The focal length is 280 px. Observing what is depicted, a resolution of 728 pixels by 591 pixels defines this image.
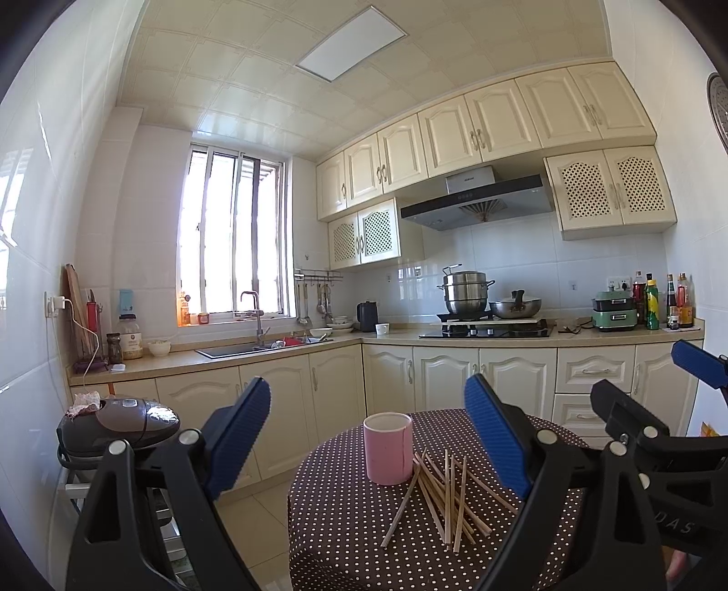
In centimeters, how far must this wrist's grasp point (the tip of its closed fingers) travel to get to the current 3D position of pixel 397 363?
150.7

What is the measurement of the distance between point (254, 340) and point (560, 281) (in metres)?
2.01

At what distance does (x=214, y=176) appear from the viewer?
1698 millimetres

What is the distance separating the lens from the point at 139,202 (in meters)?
1.19

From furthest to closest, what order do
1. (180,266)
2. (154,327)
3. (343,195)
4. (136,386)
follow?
(343,195), (180,266), (154,327), (136,386)

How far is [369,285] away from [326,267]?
40.5 cm

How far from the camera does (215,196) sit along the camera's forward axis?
171.0 centimetres

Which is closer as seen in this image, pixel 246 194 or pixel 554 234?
pixel 554 234

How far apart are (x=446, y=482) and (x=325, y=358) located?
49.17 inches

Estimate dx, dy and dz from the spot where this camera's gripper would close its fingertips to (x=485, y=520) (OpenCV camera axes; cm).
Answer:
(15.5, 24.5, 12.8)

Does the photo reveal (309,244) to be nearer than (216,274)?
No

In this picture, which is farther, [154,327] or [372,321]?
[372,321]

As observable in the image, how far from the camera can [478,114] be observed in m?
1.25

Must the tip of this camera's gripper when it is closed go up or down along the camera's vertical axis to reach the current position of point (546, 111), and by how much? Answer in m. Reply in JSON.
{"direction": "up", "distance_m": 1.058}

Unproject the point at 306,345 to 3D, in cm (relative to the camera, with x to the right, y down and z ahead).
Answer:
(-33.9, 23.2, 156.2)

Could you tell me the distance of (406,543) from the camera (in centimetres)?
24.6

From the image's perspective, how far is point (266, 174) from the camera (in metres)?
2.08

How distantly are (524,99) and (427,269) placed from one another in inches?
54.63

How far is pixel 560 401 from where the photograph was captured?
981 millimetres

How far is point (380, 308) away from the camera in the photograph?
2378mm

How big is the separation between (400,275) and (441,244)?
1.418 ft

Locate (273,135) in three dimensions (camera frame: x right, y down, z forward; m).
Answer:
(-0.689, -1.266, 1.734)

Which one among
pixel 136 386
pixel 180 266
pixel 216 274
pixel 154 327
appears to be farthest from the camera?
pixel 216 274

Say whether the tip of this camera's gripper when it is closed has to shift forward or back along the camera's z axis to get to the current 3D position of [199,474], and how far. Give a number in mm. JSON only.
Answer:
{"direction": "back", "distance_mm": 69}

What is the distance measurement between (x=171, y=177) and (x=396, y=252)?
1.62 metres

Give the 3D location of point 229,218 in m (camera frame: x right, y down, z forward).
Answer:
(-0.995, -0.626, 1.799)

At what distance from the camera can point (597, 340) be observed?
2.873 ft
